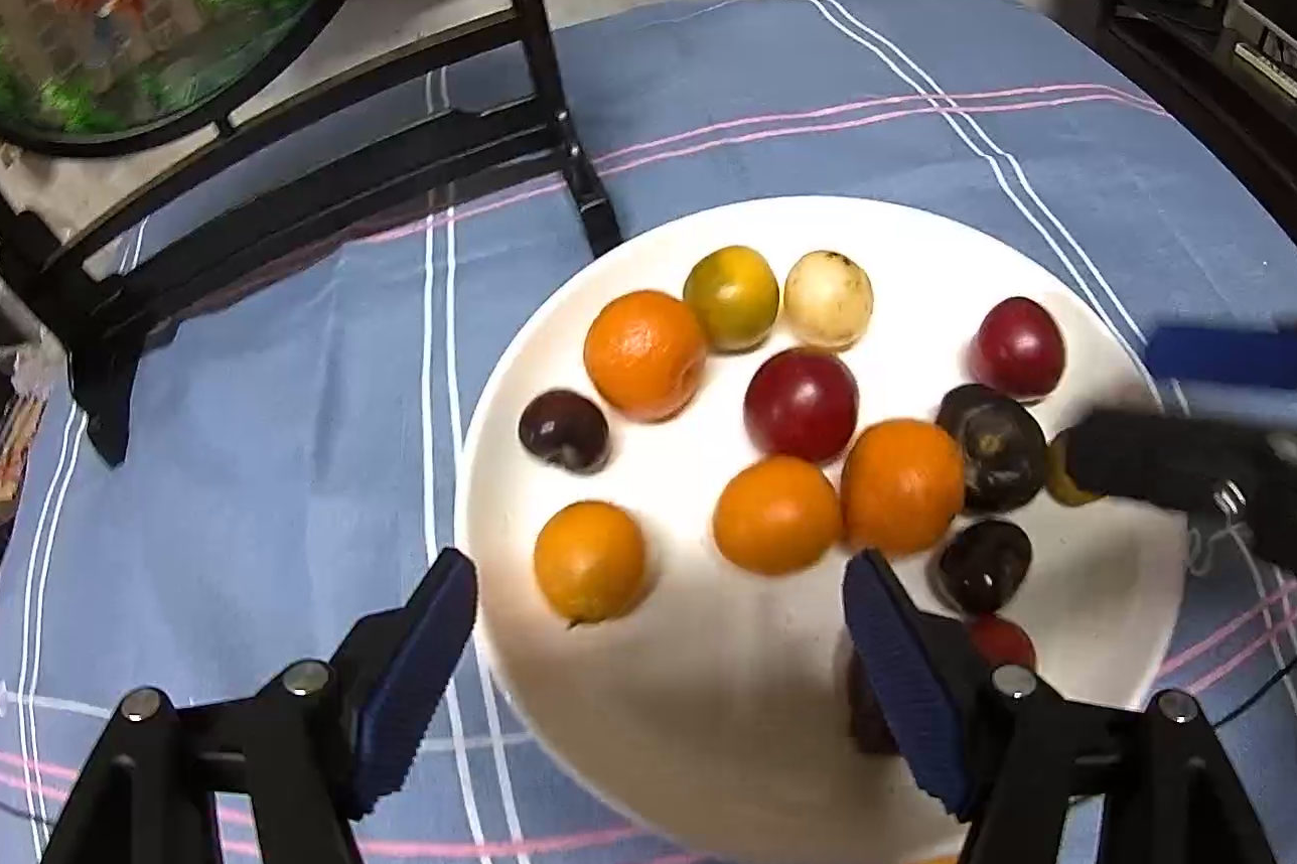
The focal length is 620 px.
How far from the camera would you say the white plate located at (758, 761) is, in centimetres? Roughly 15.9 cm.
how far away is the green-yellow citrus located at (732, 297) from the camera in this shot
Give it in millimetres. Estimated at 230 mm.
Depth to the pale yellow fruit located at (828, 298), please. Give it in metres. About 0.224 m from the camera.
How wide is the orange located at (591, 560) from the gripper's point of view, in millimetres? 35 mm wide.
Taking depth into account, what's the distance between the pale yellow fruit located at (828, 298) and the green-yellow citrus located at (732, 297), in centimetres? Estimated: 3.6 cm.
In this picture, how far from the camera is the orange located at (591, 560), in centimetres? 17.5 cm, roughly.
